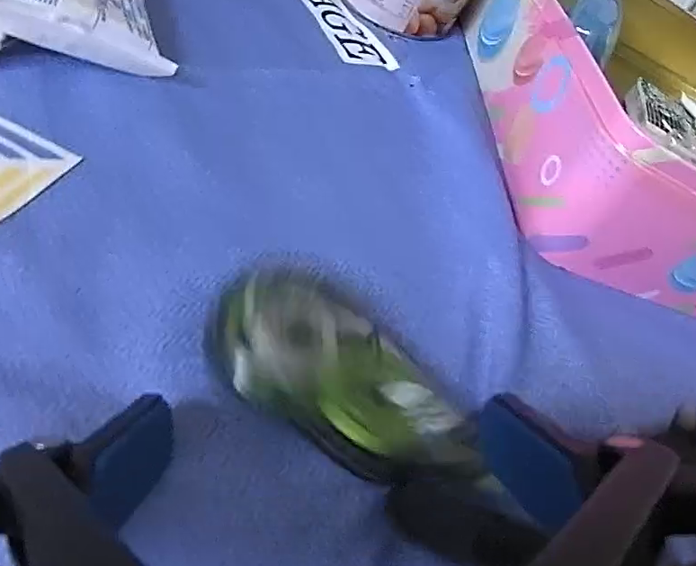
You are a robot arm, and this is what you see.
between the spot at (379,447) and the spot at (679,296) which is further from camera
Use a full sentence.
Depth comparison of the spot at (379,447) and the spot at (679,296): the farther is the spot at (679,296).
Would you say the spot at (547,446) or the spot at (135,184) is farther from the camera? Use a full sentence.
In terms of distance to the camera, between the spot at (547,446) and the spot at (135,184) the larger belongs to the spot at (135,184).
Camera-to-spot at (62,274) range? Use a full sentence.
From the lens, the spot at (62,274) is about 6.8 inches away.
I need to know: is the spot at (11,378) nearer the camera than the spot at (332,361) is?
yes
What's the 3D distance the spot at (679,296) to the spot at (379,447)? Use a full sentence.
Measured in 3D, the distance from the spot at (679,296) to the spot at (379,447) is 7.6 inches.
